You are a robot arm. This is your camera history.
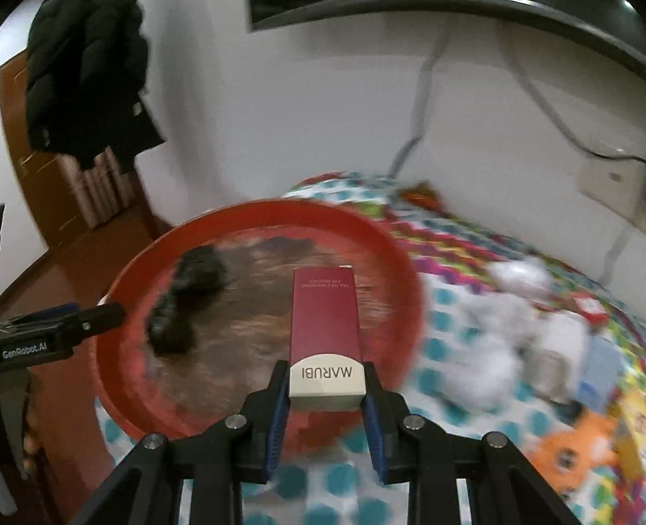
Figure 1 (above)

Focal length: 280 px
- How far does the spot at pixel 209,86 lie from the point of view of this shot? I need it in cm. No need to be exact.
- approx. 63 cm
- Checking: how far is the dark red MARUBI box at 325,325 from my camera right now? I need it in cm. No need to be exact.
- approx. 11 cm
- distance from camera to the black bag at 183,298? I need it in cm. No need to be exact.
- approx. 25 cm
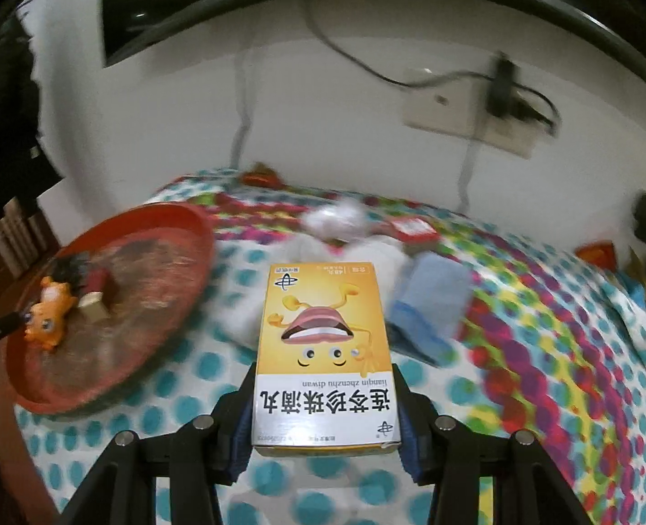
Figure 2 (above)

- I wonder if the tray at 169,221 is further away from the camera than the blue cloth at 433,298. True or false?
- true
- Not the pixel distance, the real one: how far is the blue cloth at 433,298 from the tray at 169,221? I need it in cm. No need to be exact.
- approx. 35 cm
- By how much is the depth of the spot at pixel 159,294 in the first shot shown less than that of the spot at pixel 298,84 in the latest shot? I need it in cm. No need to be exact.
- 6 cm
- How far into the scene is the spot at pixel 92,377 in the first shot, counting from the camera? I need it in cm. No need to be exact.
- approx. 16 cm
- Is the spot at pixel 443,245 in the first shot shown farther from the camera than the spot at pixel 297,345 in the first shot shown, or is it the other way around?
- the spot at pixel 443,245 in the first shot shown
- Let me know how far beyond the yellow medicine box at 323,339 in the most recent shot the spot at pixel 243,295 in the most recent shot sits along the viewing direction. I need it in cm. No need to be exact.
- approx. 15 cm
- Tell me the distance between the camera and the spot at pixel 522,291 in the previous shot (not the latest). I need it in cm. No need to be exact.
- approx. 24 cm
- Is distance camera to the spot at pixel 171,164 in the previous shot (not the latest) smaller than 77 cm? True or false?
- false
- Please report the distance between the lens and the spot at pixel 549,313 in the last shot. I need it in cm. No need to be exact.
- approx. 22 cm
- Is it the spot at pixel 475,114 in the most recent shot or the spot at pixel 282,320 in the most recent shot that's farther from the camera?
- the spot at pixel 475,114 in the most recent shot
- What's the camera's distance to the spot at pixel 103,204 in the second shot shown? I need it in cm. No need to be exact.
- approx. 76 cm
